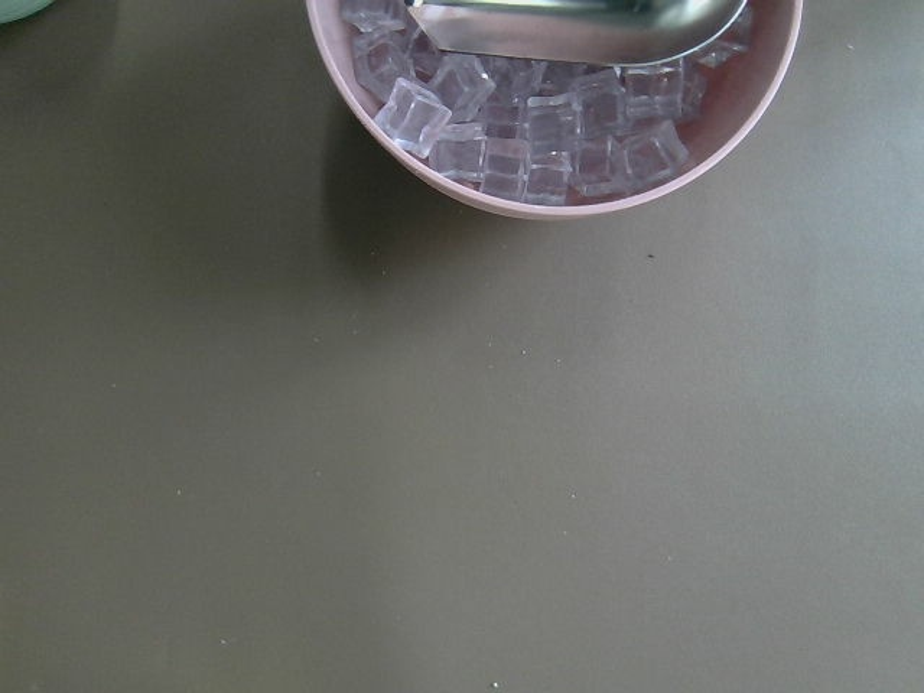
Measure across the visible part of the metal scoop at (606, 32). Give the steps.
True size ≈ 12.2 cm
Edge pixels: (426, 32), (722, 32)
Size in pixels = 722 - 426 = 296 px
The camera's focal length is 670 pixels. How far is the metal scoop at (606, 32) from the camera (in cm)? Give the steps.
Depth = focal length · true size / size in pixels = 670 · 12.2 / 296 = 27.6 cm
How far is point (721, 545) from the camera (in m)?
0.34
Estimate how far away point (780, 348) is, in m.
0.35
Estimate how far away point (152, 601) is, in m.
0.33
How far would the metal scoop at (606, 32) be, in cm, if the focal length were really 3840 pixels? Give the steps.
Depth = focal length · true size / size in pixels = 3840 · 12.2 / 296 = 158.3 cm
